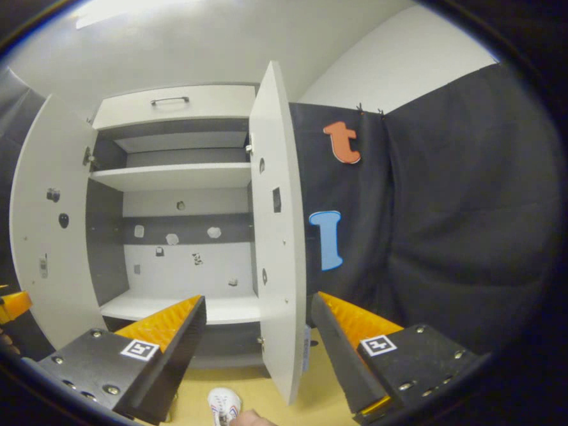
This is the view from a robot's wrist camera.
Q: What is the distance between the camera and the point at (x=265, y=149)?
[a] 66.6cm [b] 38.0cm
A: [b]
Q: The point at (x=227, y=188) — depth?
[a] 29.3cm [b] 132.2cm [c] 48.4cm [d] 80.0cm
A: [d]
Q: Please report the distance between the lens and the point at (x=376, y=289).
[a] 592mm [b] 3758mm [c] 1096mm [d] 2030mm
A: [c]
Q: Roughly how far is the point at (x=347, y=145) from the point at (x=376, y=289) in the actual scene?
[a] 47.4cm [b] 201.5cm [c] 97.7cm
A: [c]
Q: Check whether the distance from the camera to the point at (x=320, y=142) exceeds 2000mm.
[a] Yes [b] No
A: [b]
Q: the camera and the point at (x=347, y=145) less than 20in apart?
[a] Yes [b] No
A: [b]
